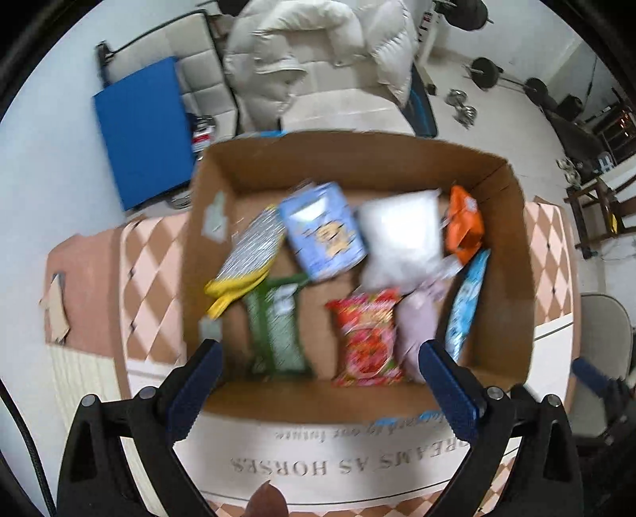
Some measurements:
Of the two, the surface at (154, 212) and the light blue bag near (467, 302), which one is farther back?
The surface at (154, 212).
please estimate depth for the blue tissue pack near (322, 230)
About 255 millimeters.
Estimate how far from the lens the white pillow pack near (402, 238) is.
About 229 millimeters.
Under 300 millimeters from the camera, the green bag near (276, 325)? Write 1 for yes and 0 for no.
1
